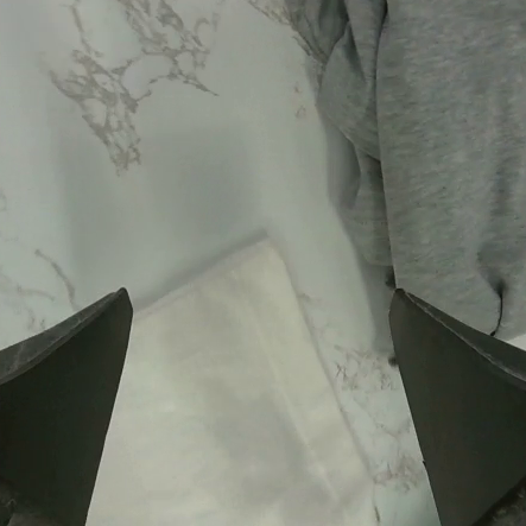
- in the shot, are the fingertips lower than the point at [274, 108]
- Yes.
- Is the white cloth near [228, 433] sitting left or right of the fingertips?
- Left.
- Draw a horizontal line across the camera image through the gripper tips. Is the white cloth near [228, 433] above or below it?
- Below.
